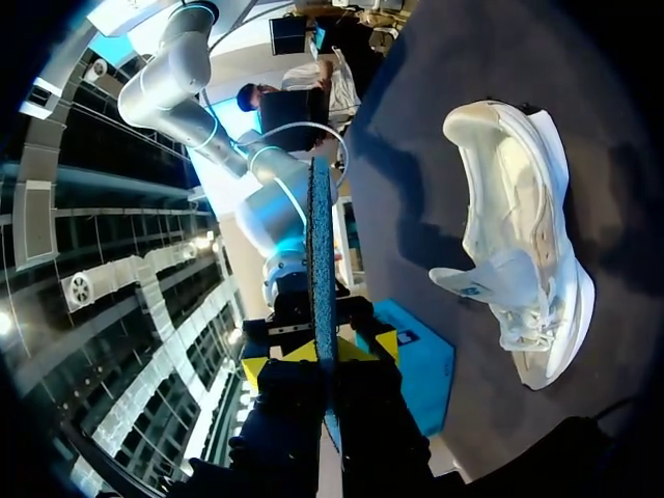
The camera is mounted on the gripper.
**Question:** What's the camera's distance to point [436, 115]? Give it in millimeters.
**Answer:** 279

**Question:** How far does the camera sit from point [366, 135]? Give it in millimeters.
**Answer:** 606

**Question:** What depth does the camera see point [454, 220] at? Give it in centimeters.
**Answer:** 31.9

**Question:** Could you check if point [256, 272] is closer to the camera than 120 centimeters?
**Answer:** no

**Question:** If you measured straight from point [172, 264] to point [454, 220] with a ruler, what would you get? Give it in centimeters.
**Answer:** 540.1

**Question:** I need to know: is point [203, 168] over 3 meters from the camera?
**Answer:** no

